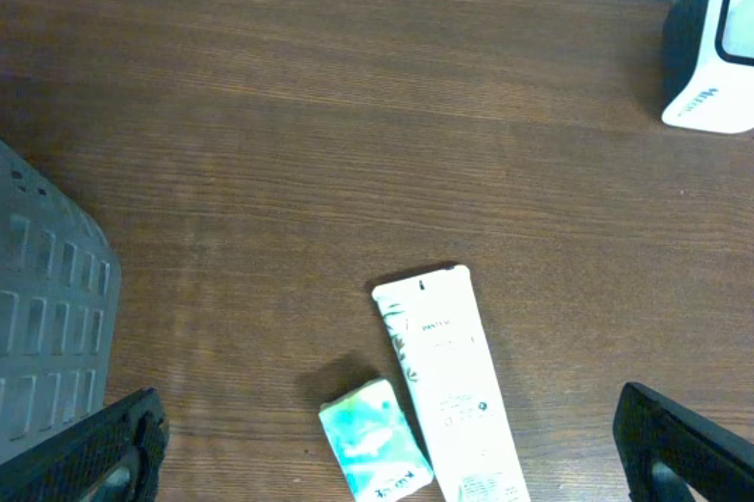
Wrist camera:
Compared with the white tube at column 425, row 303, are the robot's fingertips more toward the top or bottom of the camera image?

bottom

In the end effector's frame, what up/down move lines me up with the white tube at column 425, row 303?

down: 11.0 cm

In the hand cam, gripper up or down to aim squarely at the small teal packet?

down

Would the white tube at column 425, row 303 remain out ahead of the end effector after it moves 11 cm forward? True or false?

true

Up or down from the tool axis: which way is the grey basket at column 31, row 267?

down

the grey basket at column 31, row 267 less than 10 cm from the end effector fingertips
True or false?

false

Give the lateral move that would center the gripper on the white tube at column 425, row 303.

right: 2.2 cm

